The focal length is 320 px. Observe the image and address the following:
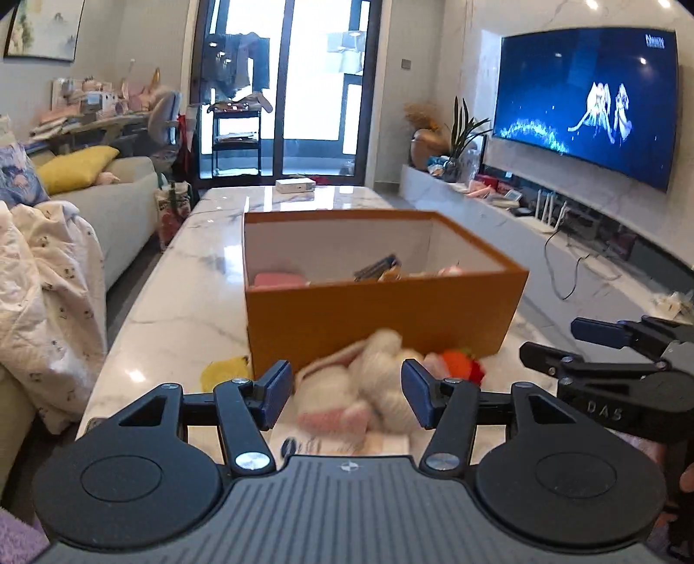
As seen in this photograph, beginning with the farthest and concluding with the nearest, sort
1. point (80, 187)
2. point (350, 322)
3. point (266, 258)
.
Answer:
point (80, 187), point (266, 258), point (350, 322)

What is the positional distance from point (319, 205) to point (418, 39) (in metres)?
2.551

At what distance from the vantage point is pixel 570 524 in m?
0.034

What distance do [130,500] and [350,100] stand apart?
3205mm

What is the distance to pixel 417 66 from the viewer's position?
2377mm

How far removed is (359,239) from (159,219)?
1.330 m

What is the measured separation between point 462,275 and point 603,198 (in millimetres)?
1346

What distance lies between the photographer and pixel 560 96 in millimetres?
1072

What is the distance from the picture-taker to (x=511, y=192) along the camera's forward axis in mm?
1704

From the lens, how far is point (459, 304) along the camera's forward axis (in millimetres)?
302

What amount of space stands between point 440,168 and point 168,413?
7.734 ft

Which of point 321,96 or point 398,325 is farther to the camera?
point 321,96

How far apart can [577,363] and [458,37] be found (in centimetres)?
285.5

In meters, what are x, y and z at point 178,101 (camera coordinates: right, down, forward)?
(-1.107, -1.221, 1.628)

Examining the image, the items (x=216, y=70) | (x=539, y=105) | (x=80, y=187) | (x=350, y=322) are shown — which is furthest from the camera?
(x=216, y=70)

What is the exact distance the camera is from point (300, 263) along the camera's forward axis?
46.3 cm

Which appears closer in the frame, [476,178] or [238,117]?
[476,178]

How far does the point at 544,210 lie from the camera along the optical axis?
4.504 feet

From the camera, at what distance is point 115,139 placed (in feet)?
4.576

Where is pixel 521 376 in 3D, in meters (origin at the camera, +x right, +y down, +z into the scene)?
(0.206, 0.103, 0.337)

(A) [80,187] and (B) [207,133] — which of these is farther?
(B) [207,133]

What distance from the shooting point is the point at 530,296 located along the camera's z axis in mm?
1325

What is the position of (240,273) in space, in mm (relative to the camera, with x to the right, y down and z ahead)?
(-175, -26, 502)
